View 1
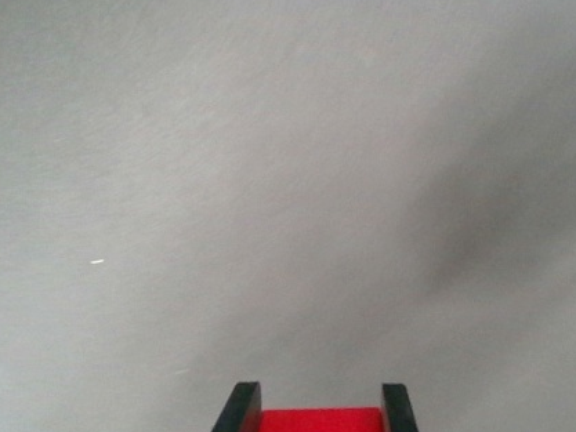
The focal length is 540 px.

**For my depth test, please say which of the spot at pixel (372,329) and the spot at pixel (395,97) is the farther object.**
the spot at pixel (372,329)

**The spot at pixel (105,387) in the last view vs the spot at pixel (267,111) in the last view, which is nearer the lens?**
the spot at pixel (267,111) in the last view

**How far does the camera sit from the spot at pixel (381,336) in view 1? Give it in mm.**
248 mm

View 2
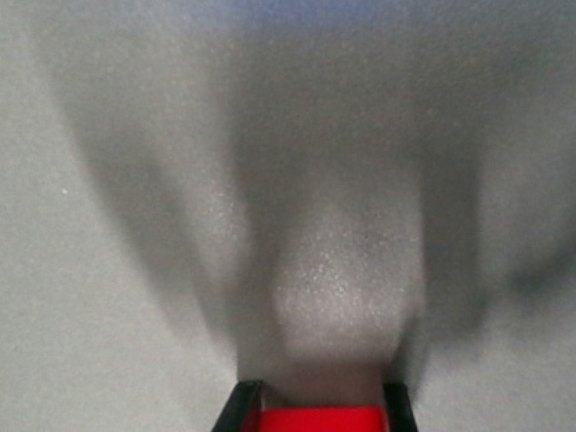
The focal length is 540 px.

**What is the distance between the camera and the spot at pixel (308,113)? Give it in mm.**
114 mm

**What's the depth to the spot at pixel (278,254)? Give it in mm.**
132 mm

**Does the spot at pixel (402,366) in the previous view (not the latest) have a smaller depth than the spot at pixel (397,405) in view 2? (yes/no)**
no

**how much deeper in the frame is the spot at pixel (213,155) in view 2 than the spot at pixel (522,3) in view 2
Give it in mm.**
23 mm

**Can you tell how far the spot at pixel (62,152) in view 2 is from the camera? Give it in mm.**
126 mm

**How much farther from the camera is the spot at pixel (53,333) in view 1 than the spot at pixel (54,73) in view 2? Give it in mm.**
159 mm

